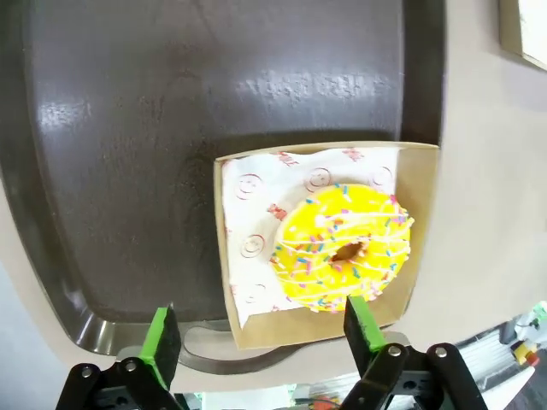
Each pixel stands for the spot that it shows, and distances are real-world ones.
How long would a straight line from pixel x=394, y=81 to pixel x=285, y=63 be? Roughly is fine.

about 7 cm

Depth of pixel x=285, y=63 from the viewer? Roughly is fine.

about 17 cm

For this image, determine the depth of pixel x=78, y=186. Roughly is fine.

about 18 cm

how far away is pixel x=20, y=243 from the camera in this shot
Roughly is fine.

about 20 cm

distance from camera to pixel x=103, y=336? Roughly is fine.

about 23 cm

What depth would a depth sensor at the camera report for pixel x=179, y=137? Roughly is fine.

about 18 cm

Checking: how far is pixel x=394, y=81 from my camera right now? Roughly is fine.

about 18 cm

From this vantage point, how far off is pixel x=220, y=54? Roughly is fine.

about 16 cm

